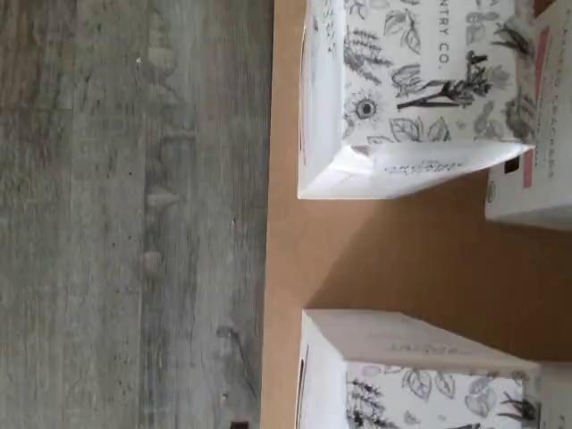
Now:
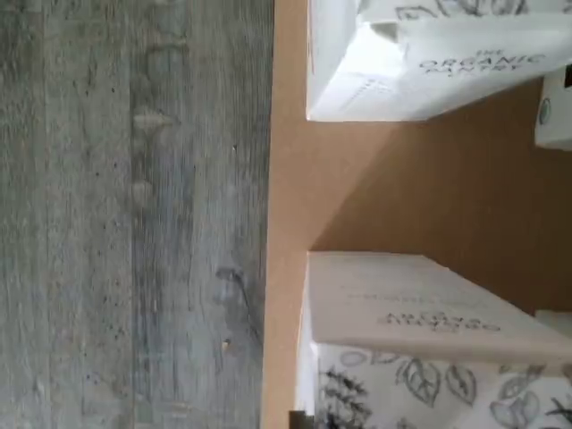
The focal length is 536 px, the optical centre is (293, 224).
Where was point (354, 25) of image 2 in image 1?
[340, 145]
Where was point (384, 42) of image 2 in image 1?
[360, 156]
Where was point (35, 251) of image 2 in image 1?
[54, 314]
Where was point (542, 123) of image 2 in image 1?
[489, 202]
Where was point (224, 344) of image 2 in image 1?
[223, 398]
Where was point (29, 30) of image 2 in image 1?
[59, 124]
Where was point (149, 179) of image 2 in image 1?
[159, 248]
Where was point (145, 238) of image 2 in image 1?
[153, 301]
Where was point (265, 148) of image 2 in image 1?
[260, 222]
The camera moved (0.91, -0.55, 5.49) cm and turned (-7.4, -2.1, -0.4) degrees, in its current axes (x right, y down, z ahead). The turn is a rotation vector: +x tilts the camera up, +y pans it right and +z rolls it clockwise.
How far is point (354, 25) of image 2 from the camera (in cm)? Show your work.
Match in image 1: (340, 145)
Lens distortion: small
Corrected for the turn = (340, 145) rotated by (7.4, 2.1, 0.4) degrees = (362, 72)
Disparity in y = 72 − 25 = 47 px
Pixels from centre = 72 − 224 = -152 px
Depth = (focal length × move down − pixels from centre × move ahead) ÷ disparity = (536 × (-0.55) − (-152) × 5.49) ÷ 47 = (-294.8 − (-834.48)) ÷ 47 = 539.68 ÷ 47 = 11.5 cm
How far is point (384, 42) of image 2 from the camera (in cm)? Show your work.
Match in image 1: (360, 156)
Lens distortion: small
Corrected for the turn = (360, 156) rotated by (7.4, 2.1, 0.4) degrees = (383, 84)
Disparity in y = 84 − 42 = 42 px
Pixels from centre = 84 − 224 = -140 px
Depth = (focal length × move down − pixels from centre × move ahead) ÷ disparity = (536 × (-0.55) − (-140) × 5.49) ÷ 42 = (-294.8 − (-768.6)) ÷ 42 = 473.8 ÷ 42 = 11.3 cm
